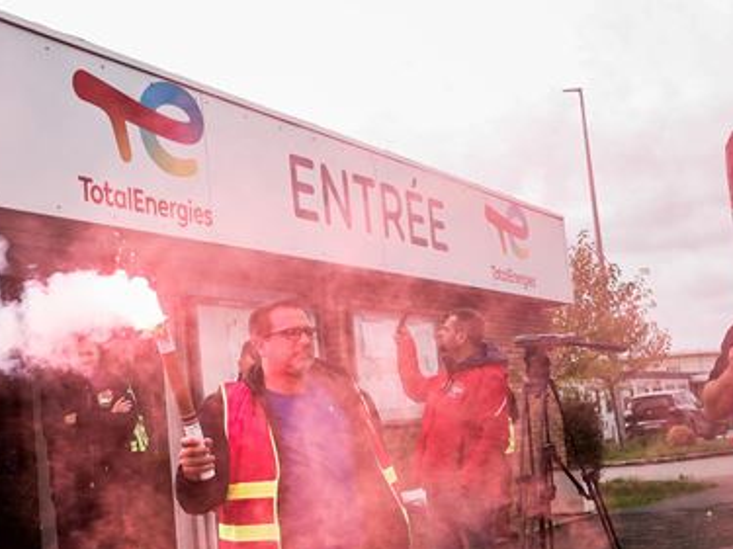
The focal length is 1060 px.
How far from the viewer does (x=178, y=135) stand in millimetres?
7710

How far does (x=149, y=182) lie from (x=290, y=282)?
279 centimetres

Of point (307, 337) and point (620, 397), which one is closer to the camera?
point (307, 337)

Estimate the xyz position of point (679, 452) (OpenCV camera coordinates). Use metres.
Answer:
(8.19, 4.67, 28.22)

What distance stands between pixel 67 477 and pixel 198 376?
6.62ft

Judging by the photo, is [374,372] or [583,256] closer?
[374,372]

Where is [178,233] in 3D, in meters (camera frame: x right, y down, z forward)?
(-1.34, -0.29, 7.50)

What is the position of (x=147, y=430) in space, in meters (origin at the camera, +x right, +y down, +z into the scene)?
(-1.47, 1.05, 7.04)

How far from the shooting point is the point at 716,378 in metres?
4.59

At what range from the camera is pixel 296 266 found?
9622mm

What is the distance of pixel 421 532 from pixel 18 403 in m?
4.19

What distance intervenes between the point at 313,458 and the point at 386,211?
653 centimetres

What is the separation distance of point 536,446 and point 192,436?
3079 millimetres

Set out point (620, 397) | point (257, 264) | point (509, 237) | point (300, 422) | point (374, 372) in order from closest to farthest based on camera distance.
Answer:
point (300, 422), point (257, 264), point (374, 372), point (509, 237), point (620, 397)

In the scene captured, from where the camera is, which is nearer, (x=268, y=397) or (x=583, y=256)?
(x=268, y=397)

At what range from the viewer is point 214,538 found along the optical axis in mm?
8297

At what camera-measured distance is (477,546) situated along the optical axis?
616cm

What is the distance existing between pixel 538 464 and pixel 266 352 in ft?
7.89

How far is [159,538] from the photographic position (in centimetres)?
764

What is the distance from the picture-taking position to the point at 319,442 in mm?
4294

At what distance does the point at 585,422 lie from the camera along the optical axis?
571 inches

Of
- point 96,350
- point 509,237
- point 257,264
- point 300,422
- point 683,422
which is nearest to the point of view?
point 300,422

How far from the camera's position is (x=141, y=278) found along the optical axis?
3.45m
